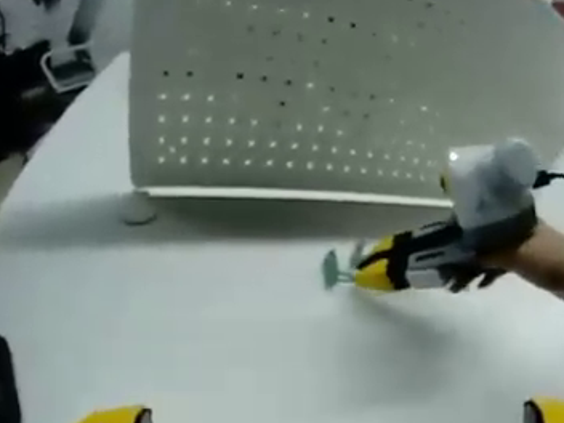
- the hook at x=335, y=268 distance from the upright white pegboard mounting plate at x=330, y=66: 22 centimeters.
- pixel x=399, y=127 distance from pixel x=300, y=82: 15 centimeters.
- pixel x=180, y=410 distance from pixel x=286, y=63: 33 centimeters.
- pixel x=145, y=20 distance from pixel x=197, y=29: 5 centimeters.
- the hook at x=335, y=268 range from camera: 35 centimeters.
